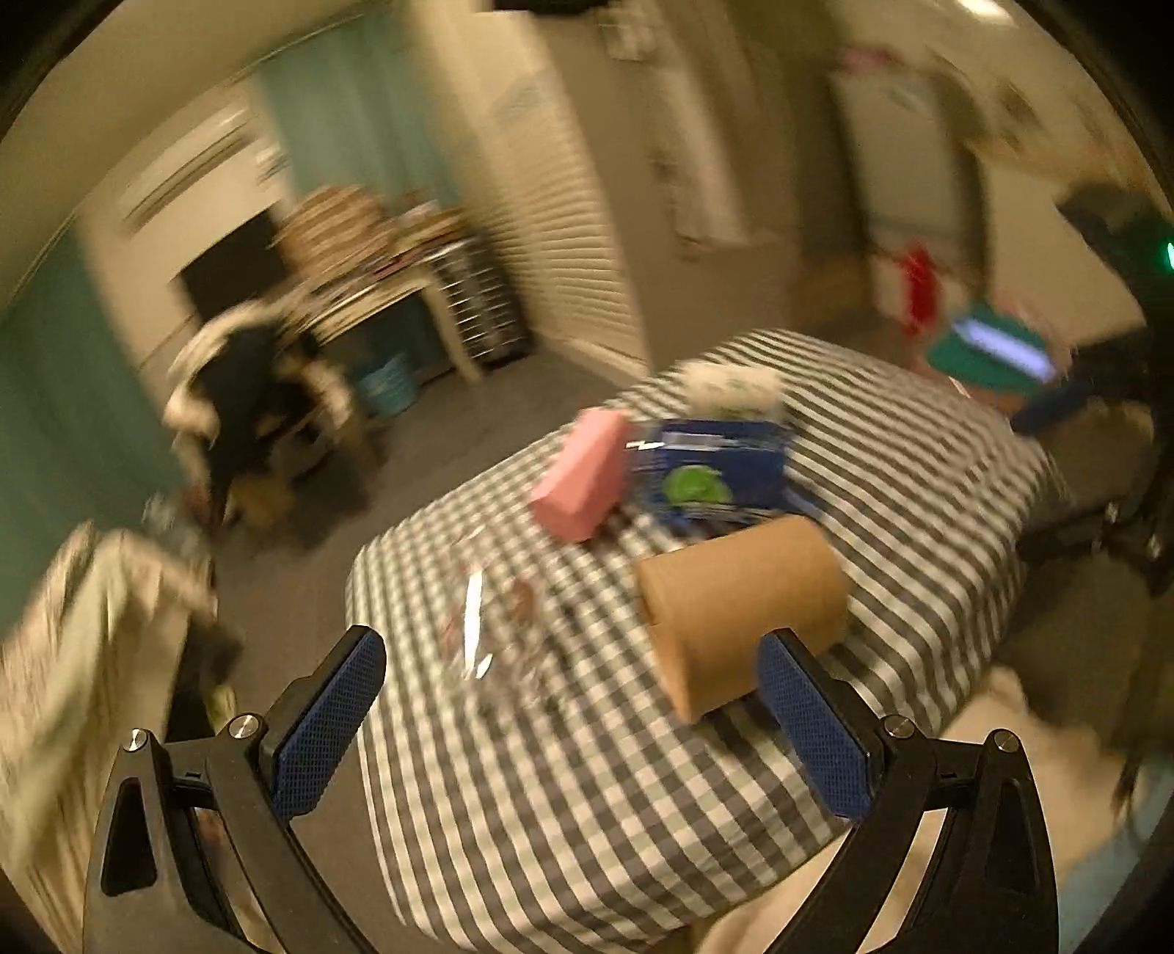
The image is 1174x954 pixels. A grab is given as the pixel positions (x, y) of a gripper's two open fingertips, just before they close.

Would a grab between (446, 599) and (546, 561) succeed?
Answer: No

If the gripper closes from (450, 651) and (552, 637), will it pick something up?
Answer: Yes

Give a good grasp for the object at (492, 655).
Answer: [[445, 649], [557, 640]]

